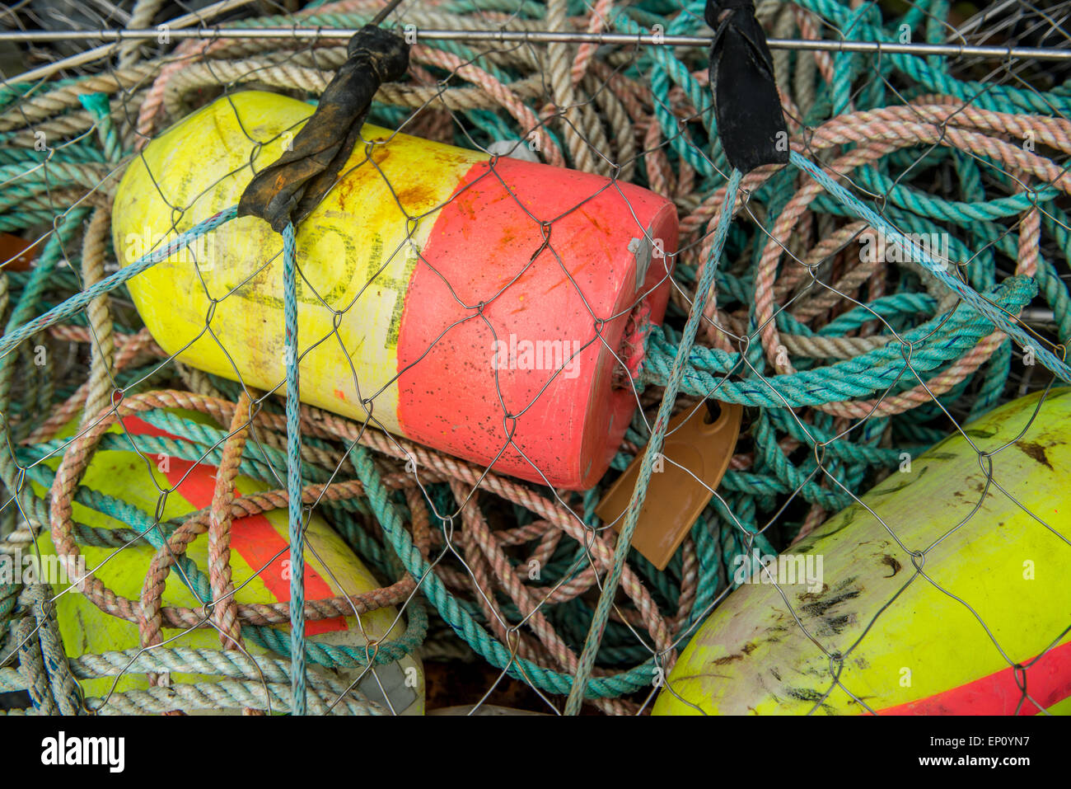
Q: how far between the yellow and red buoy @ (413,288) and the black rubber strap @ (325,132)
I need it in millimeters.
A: 94
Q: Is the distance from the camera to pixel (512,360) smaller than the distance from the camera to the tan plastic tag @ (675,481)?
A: yes
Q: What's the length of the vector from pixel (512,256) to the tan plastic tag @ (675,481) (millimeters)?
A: 158
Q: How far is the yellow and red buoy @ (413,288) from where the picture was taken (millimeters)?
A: 463
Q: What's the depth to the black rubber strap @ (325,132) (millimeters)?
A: 484
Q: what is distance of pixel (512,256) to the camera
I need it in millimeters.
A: 456
